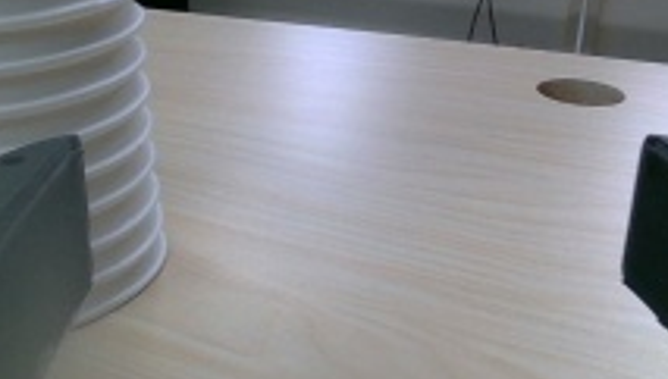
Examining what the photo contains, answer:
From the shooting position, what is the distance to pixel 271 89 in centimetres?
40.8

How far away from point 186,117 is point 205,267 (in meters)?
0.148

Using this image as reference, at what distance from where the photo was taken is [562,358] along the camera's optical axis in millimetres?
200

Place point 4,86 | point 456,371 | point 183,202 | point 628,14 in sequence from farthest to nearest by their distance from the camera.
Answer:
1. point 628,14
2. point 183,202
3. point 456,371
4. point 4,86

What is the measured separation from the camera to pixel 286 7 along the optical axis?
68.72 inches

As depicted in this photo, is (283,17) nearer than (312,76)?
No

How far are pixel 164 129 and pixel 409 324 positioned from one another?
18.9 centimetres

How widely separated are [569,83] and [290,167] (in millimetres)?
208

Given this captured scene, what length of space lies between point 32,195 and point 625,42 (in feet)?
5.151

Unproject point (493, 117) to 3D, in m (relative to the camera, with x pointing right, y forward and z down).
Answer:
(0.085, 0.369, -0.039)

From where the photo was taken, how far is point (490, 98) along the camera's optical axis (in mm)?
397

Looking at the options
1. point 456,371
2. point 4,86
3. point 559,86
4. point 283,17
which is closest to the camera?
point 4,86

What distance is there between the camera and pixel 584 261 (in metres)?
0.243

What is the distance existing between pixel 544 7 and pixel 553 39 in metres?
0.074

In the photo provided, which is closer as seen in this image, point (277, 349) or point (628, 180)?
point (277, 349)

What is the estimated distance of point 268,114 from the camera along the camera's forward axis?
368 millimetres

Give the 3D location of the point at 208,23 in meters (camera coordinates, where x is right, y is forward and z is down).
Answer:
(-0.104, 0.549, -0.138)

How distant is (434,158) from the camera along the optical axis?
320 millimetres

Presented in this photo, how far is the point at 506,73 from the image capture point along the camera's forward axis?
44.0 centimetres

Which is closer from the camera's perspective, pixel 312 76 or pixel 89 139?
pixel 89 139

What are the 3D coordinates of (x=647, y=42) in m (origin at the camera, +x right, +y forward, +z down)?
(0.662, 1.453, -0.314)

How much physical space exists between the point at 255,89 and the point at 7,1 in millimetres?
249

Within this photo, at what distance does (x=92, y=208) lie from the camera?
7.71 inches
